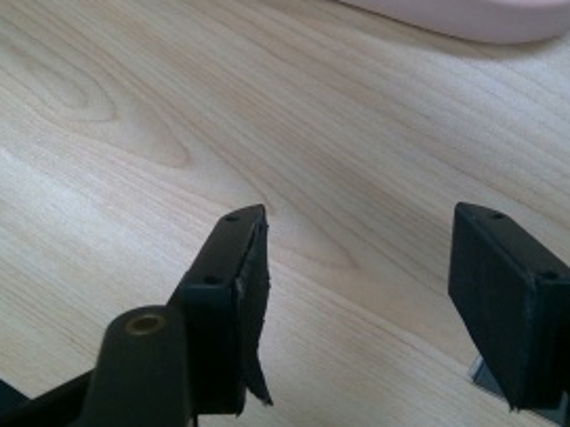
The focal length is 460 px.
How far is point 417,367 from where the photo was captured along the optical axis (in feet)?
0.586

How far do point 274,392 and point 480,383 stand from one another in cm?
8.2

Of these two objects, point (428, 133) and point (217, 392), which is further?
point (428, 133)

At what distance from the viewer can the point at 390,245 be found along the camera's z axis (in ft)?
0.590

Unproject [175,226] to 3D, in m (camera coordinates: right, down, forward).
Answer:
(-0.044, 0.005, 0.191)

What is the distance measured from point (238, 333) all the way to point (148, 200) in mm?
130

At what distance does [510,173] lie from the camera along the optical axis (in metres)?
0.173

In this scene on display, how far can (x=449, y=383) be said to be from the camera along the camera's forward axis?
17.7 cm

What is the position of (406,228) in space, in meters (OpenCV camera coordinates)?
(0.049, 0.006, 0.179)

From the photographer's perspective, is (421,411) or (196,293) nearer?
(196,293)

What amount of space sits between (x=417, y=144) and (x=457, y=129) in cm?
1.7

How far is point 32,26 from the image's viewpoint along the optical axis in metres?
0.198

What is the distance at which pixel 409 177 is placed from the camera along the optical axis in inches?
7.03

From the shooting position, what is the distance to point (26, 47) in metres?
0.198

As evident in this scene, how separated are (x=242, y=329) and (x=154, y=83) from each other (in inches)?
5.68

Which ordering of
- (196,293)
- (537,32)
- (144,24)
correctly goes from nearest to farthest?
(196,293) < (537,32) < (144,24)

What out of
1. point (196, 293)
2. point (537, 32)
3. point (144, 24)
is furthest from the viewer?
point (144, 24)

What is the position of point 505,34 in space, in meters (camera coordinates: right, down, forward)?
(0.082, -0.066, 0.161)

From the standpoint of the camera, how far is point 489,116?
0.571 ft

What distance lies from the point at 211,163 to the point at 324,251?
5.8cm

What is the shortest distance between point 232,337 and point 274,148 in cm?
12.1

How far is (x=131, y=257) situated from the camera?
0.634 ft

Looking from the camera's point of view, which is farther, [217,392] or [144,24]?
[144,24]
